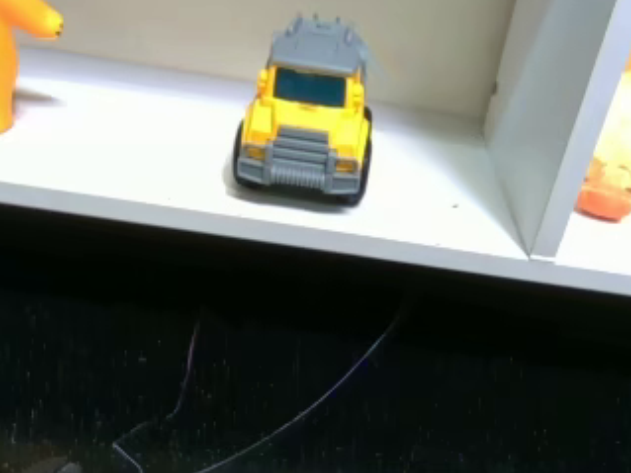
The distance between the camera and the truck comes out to 279 mm.
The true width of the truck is 53 mm.
